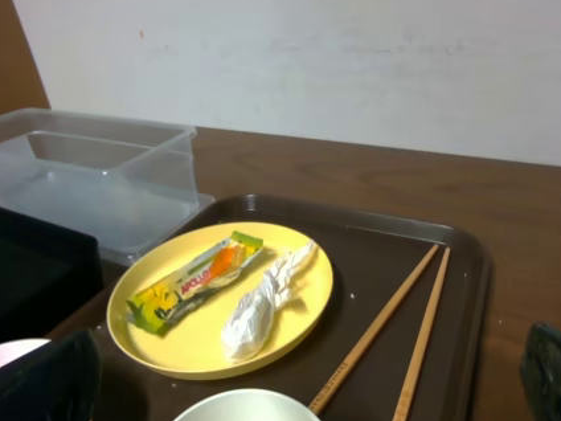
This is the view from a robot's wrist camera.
gripper pushed 88 mm where it points... still short of the white tissue at pixel (248, 326)? Answer: Yes
how far till the fingertips are even with the round pale-yellow plate at pixel (183, 354) Answer: 172 mm
